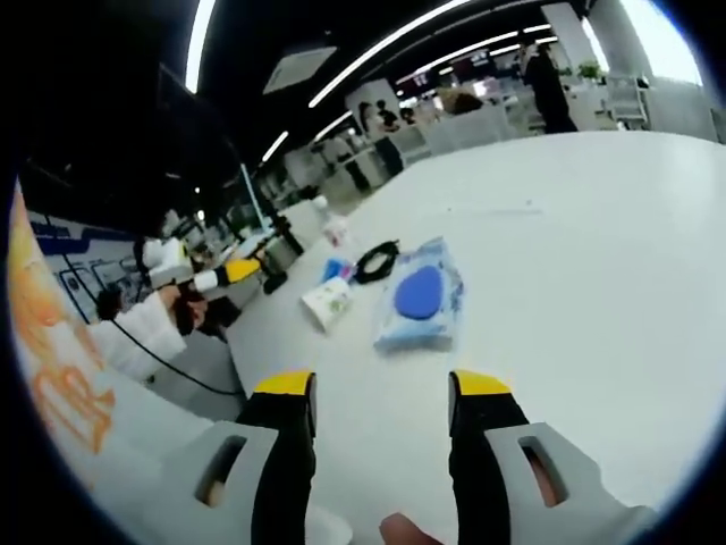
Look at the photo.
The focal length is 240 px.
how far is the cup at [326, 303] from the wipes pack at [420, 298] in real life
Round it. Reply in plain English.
The distance from the wipes pack at [420, 298] to the cup at [326, 303] is 16 cm.

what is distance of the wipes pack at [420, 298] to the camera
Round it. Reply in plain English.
Relative to the camera, the wipes pack at [420, 298] sits at a depth of 35 cm.

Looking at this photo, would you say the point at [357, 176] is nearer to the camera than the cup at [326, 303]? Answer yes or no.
No.

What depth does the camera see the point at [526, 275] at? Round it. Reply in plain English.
From the lens, the point at [526, 275] is about 28 cm away.

